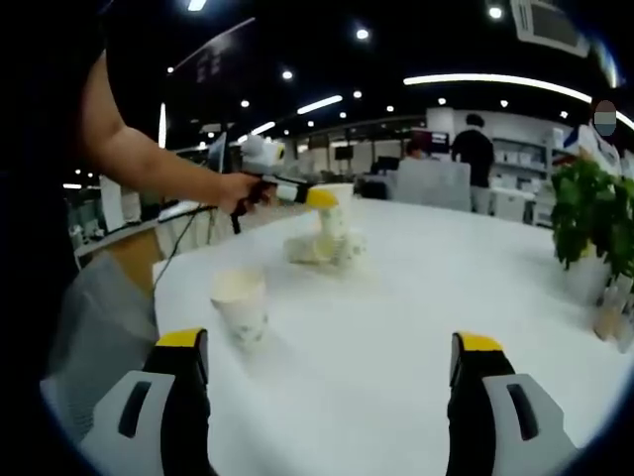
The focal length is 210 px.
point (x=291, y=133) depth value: 524.9 centimeters
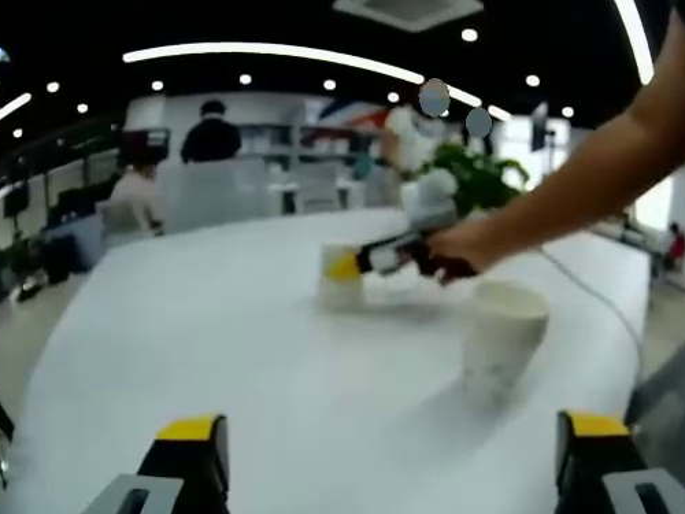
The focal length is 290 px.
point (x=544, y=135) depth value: 158.1 centimeters
